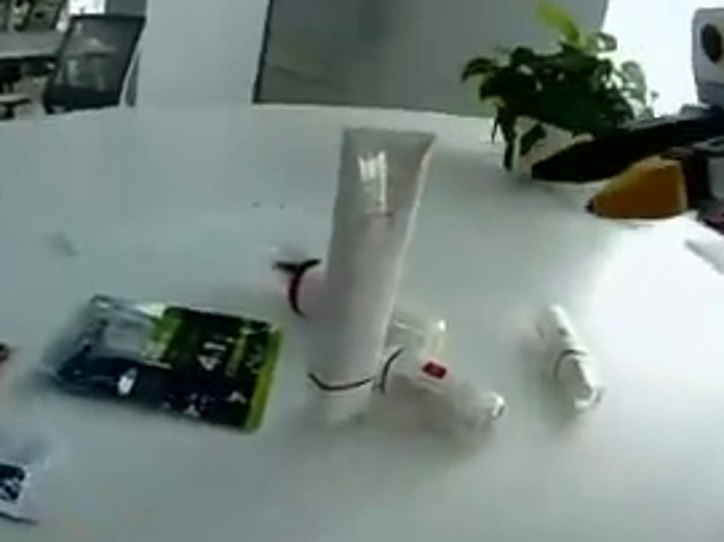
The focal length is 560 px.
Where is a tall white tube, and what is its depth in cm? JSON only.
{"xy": [380, 172], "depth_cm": 27.5}
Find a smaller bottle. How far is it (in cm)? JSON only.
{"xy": [570, 364], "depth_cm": 44.5}
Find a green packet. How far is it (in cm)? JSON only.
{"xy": [196, 364], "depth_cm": 37.4}
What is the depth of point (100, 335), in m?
0.379
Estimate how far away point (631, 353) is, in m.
0.534
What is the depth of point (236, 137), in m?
0.918
